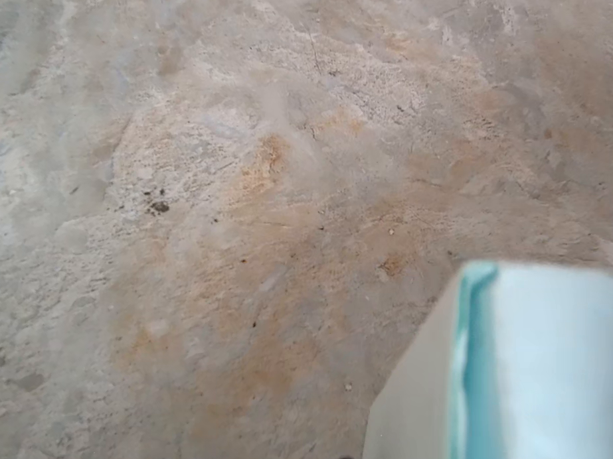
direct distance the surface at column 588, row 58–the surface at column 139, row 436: 237mm
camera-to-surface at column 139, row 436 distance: 136mm
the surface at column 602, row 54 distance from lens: 200mm
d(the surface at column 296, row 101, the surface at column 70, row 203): 88mm
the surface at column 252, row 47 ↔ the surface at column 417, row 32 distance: 78mm
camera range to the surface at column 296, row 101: 190mm
